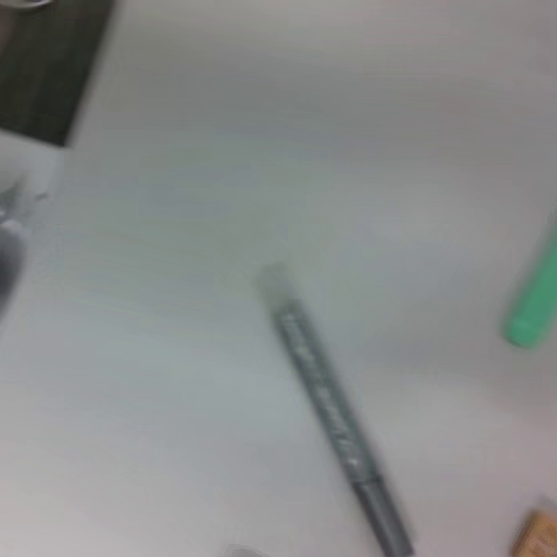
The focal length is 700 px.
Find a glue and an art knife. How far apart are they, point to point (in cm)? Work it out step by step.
Glue: at (336, 422), depth ≈ 29.6 cm
Art knife: at (551, 274), depth ≈ 31.4 cm
Gap in the image plane ≈ 11.5 cm
Depth gap = 31.4 − 29.6 = 1.8 cm
Straight-line distance = √(gap in the image plane² + depth gap²) = √(11.5² + 1.8²) = 11.6 cm
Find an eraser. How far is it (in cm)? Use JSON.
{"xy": [547, 541], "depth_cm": 28.5}
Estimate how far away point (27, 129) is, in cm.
121.0
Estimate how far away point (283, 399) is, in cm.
31.1
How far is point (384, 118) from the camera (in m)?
0.341
